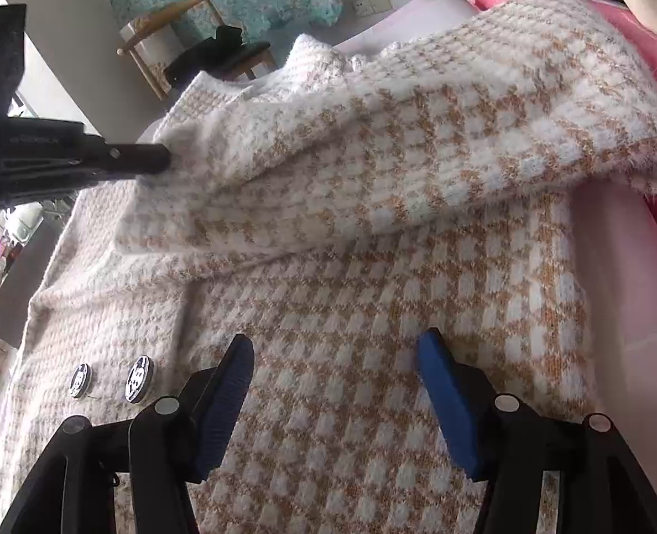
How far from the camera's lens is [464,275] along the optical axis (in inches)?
4.83

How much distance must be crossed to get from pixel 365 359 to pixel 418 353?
22mm

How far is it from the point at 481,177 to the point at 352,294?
72 mm

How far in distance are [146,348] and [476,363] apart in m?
0.164

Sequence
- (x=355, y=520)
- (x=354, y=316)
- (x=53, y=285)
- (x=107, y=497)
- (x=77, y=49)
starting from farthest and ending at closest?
(x=77, y=49), (x=53, y=285), (x=354, y=316), (x=355, y=520), (x=107, y=497)

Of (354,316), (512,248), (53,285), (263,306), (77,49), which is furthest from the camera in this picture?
(77,49)

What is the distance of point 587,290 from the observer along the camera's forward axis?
0.301 feet

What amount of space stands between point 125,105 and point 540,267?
1.755m

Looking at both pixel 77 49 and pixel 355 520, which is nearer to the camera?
pixel 355 520

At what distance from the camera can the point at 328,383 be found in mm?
126

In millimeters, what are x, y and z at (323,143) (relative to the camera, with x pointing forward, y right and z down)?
(146, -2, -55)

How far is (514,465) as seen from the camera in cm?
5.2

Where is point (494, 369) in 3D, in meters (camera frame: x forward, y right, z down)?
(0.099, 0.054, 0.034)

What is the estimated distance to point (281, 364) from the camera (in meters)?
0.139

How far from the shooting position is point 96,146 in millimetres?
134

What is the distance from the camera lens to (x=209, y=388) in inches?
3.24

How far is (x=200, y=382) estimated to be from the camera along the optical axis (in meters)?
0.085

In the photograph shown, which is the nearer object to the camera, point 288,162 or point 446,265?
point 446,265

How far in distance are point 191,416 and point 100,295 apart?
197mm

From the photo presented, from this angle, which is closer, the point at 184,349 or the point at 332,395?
the point at 332,395

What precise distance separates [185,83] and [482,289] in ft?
3.946

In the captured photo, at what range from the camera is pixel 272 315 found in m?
0.156

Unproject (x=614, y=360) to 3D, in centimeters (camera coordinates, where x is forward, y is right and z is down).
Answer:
(7.6, 9.0, 3.1)
